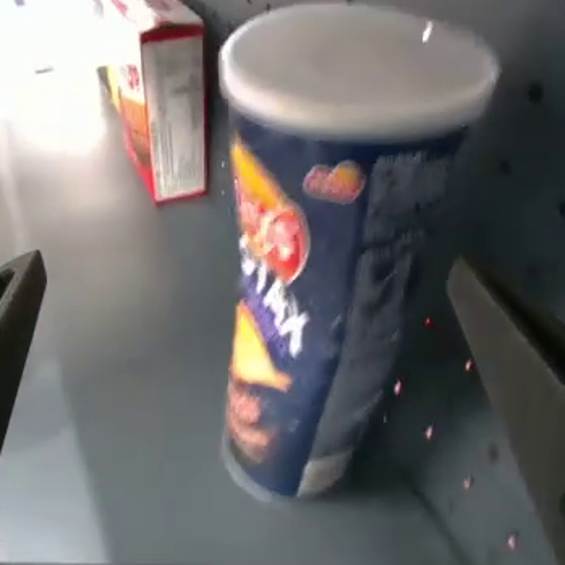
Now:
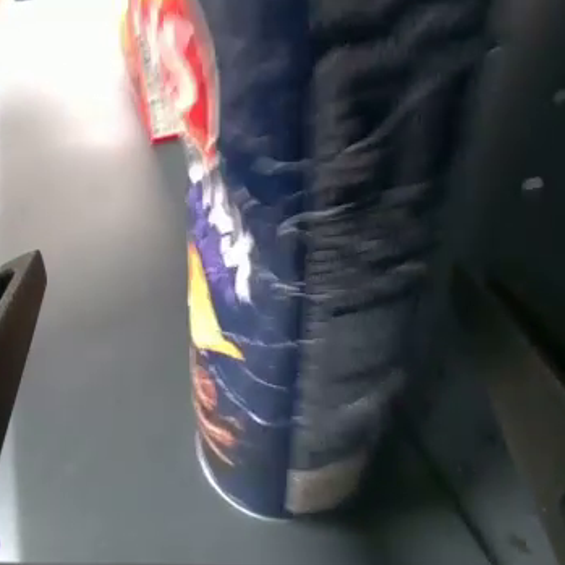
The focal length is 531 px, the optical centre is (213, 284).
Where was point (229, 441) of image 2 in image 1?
[262, 443]
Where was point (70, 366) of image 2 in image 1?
[114, 394]
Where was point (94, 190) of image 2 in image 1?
[112, 246]
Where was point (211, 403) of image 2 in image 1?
[253, 418]
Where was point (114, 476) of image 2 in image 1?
[162, 478]
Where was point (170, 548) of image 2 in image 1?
[212, 527]
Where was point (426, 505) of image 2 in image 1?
[390, 487]
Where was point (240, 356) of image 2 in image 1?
[283, 388]
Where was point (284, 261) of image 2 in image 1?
[327, 333]
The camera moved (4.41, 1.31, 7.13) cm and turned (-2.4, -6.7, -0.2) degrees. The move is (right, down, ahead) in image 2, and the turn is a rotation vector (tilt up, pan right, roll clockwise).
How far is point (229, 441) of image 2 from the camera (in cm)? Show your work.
Match in image 1: (262, 443)
Lens distortion: small
Without the rotation = (262, 443) rotated by (2.4, 6.7, 0.2) degrees = (324, 422)
Shift in x = 324 - 229 = 95 px
Pixels from centre = 324 - 213 = 111 px
Depth = (focal length * move right - pixels from centre * move ahead) / shift = (531 * 4.41 - 111 * 7.13) / 95 = (2341.71 - 791.43) / 95 = 1550.28 / 95 = 16.3 cm
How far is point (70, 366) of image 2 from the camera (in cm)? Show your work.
Match in image 1: (114, 394)
Lens distortion: small
Without the rotation = (114, 394) rotated by (2.4, 6.7, 0.2) degrees = (177, 369)
Shift in x = 177 - 70 = 107 px
Pixels from centre = 177 - 213 = -36 px
Depth = (focal length * move right - pixels from centre * move ahead) / shift = (531 * 4.41 - (-36) * 7.13) / 107 = (2341.71 - (-256.68)) / 107 = 2598.39 / 107 = 24.3 cm
